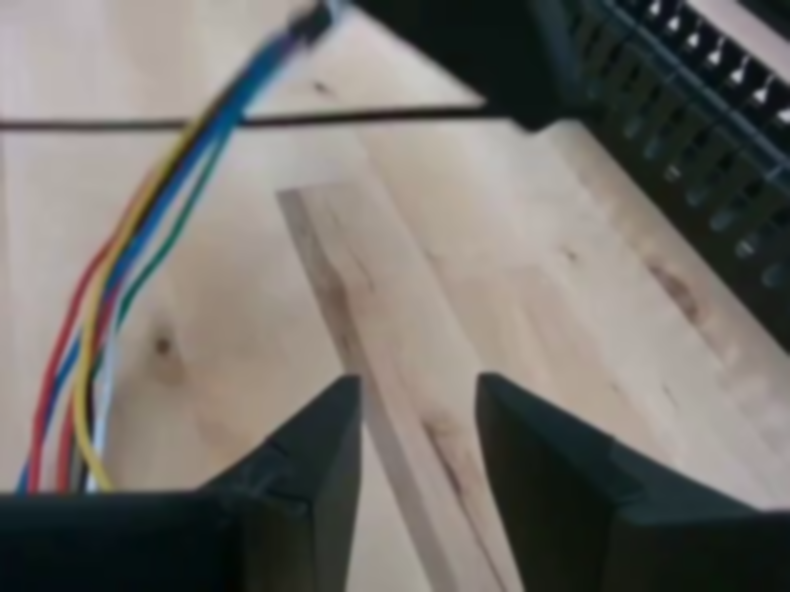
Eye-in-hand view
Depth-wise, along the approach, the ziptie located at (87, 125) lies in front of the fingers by twelve centimetres.
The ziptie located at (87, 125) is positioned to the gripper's left.
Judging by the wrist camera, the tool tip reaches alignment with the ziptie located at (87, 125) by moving up.
